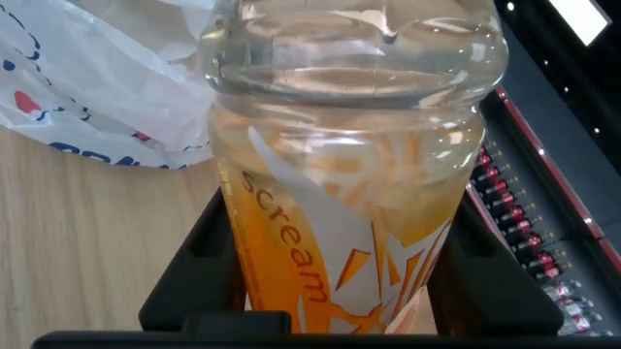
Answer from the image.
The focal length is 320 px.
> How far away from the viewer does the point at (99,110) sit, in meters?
about 0.189 meters
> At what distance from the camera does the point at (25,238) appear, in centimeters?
about 16.2 centimeters
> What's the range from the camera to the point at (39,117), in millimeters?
about 165 millimeters
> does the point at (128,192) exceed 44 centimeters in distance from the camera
no
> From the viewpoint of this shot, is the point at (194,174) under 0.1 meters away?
no
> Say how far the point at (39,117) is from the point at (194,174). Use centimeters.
about 14.7 centimeters
